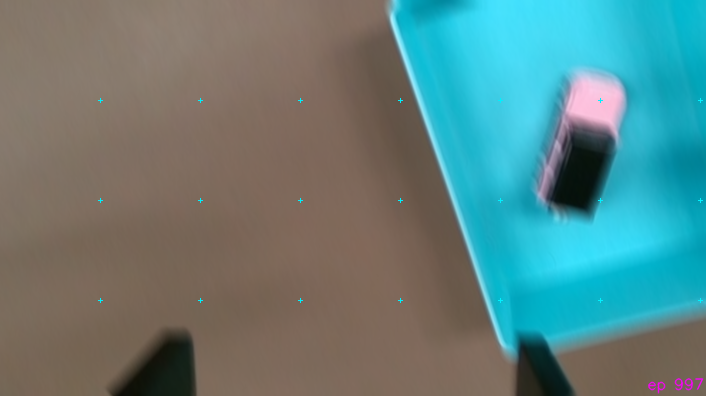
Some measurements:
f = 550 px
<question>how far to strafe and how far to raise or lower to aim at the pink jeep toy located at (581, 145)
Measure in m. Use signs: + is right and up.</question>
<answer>0.175, 0.027</answer>
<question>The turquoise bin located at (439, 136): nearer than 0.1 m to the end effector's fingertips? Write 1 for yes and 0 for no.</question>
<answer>0</answer>
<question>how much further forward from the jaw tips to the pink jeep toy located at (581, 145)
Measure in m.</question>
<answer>0.319</answer>
